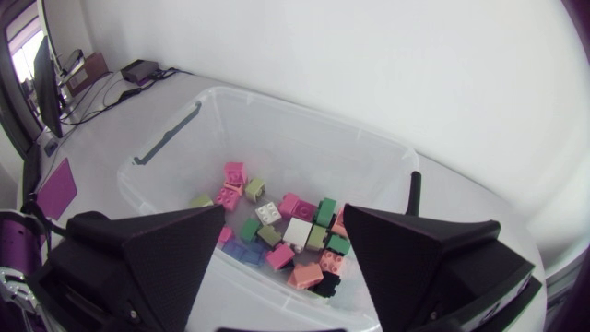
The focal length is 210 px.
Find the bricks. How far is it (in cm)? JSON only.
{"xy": [287, 234], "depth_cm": 28.1}
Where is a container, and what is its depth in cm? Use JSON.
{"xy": [276, 104], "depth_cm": 24.7}
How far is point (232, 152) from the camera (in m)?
0.334
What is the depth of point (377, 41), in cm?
33.9
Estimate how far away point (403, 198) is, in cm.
16.8
